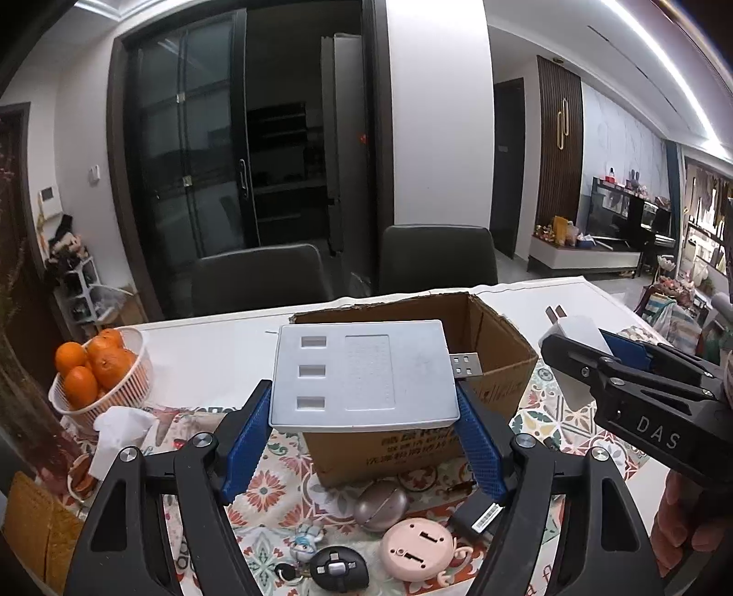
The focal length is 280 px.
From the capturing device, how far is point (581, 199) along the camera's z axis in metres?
2.183

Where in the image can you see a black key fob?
(339,571)

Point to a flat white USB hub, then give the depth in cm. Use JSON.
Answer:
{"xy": [362, 374], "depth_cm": 10.6}

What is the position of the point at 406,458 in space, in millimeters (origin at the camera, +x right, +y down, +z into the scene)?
(44, 152, 262)

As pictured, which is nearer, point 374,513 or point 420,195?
point 374,513

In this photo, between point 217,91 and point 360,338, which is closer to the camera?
point 360,338

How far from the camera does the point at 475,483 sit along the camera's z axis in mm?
262

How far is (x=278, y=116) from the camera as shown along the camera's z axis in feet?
4.892

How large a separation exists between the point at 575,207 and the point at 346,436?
3.303m

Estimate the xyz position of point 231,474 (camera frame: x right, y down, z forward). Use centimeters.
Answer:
(-3.8, 4.7, 6.5)

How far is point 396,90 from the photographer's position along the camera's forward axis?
1.029m

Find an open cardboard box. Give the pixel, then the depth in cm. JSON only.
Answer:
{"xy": [500, 339], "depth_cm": 29.7}

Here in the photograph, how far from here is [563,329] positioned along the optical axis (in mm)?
134

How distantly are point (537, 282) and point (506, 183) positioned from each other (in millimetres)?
2673

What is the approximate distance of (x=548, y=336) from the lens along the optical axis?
0.446ft

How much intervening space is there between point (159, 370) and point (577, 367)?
615 mm

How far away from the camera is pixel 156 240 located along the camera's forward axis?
128.9cm

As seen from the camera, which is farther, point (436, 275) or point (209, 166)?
point (209, 166)

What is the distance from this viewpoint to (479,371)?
109 mm

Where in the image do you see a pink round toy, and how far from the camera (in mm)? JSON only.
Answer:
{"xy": [419, 546], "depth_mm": 186}

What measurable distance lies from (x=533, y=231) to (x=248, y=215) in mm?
2539
